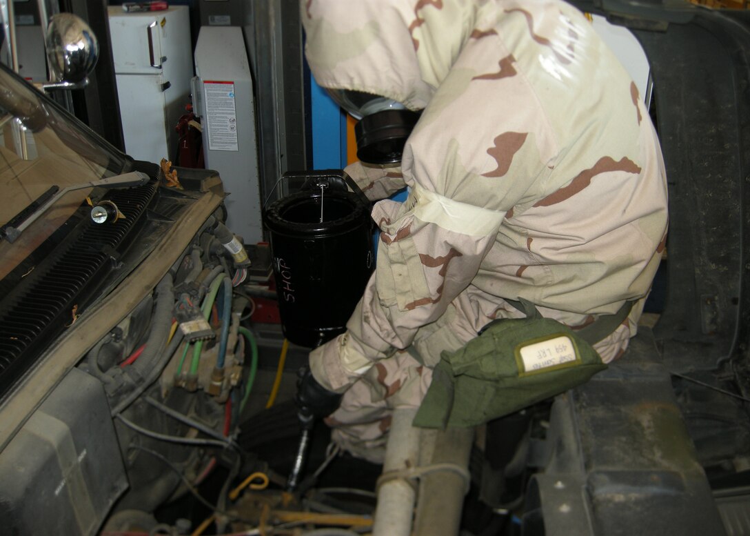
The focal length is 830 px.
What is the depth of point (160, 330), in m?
1.391
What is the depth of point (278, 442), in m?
1.833
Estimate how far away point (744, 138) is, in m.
1.492
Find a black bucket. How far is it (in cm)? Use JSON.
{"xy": [318, 261], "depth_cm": 185.7}
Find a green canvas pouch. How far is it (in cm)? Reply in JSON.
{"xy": [507, 372], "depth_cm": 137.9}
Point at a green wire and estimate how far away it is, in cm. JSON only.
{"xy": [205, 315], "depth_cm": 150.1}
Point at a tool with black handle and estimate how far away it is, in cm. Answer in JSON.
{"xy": [307, 414], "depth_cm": 168.0}
